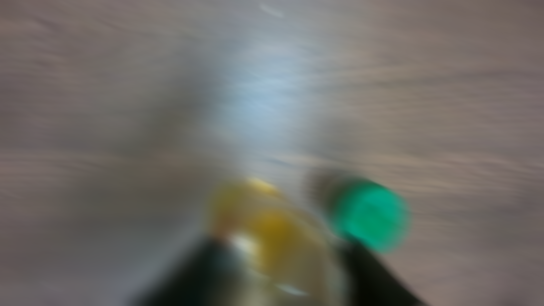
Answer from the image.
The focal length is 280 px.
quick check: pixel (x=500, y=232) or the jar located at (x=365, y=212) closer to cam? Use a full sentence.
Comparing how far pixel (x=500, y=232) and the jar located at (x=365, y=212) are from the camera, the nearer is the jar located at (x=365, y=212).
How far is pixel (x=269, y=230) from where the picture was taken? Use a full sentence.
The range from the camera to pixel (x=269, y=230) is 9.1 cm.
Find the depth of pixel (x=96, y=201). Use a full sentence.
The photo places pixel (x=96, y=201) at a depth of 28.6 cm.
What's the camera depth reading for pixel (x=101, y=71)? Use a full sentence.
The range from the camera to pixel (x=101, y=71) is 27.1 cm.
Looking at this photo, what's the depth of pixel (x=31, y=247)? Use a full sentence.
The camera's distance to pixel (x=31, y=247) comes out to 27.9 cm.
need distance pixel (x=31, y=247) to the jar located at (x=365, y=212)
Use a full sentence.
A string stretched from pixel (x=31, y=247) to the jar located at (x=365, y=212) would measure 33.6 cm.
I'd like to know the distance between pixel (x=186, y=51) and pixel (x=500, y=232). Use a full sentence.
A string stretched from pixel (x=186, y=51) to pixel (x=500, y=232) would measure 49.6 cm.
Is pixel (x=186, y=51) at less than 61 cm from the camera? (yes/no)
Yes
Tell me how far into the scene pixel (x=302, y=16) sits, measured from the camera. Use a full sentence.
Pixel (x=302, y=16) has a depth from the camera of 30.3 cm.
